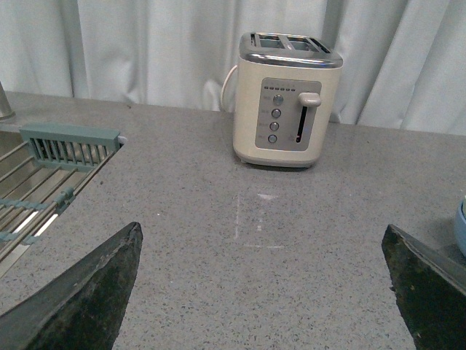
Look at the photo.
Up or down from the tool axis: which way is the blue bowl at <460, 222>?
down
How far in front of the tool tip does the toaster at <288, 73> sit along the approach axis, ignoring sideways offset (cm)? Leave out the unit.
33.7
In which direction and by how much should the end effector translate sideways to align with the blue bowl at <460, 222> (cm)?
right 26.3
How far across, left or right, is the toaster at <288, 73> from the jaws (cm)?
right 6.7
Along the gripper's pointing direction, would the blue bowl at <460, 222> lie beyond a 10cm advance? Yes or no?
yes
